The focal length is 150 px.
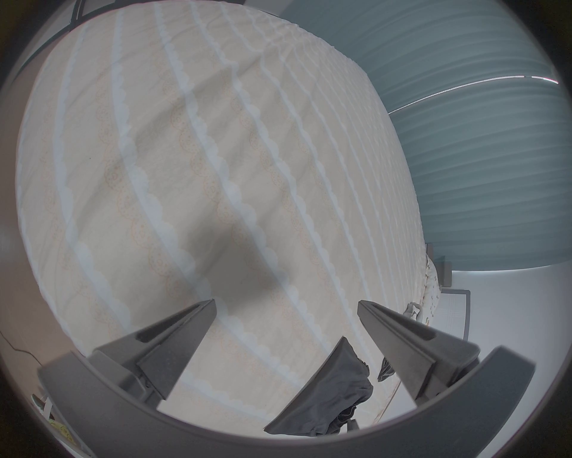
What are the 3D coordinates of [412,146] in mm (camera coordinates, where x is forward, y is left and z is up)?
(968, -1061, 688)

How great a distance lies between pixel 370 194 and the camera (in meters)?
0.347

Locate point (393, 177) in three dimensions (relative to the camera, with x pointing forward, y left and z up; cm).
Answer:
(51.8, -42.6, 20.5)

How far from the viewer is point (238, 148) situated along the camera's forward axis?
15.6 centimetres

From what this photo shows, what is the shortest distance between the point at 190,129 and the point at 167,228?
10.1 cm

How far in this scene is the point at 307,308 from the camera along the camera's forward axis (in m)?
0.201

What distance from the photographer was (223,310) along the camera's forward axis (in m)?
0.136

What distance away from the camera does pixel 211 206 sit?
0.138 metres

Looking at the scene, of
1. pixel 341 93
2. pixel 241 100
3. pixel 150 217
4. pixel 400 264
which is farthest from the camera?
pixel 400 264

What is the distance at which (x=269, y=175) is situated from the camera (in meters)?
0.178

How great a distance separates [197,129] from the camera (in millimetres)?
129

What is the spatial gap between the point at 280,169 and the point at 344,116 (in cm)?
28.6

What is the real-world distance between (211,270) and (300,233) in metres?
0.117

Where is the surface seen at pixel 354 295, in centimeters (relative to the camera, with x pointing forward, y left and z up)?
(27.4, -13.5, -13.0)

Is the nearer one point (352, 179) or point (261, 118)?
point (261, 118)

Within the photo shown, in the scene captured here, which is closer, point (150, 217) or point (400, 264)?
point (150, 217)

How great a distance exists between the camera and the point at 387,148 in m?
0.527

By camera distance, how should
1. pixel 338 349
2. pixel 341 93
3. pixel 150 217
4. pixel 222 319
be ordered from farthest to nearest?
1. pixel 341 93
2. pixel 338 349
3. pixel 222 319
4. pixel 150 217

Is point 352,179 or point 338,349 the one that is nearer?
point 338,349

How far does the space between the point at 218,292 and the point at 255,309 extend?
0.047 meters

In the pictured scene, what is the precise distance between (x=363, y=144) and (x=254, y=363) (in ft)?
1.660

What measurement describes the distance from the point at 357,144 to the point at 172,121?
15.23 inches

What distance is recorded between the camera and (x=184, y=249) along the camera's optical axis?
0.121 meters
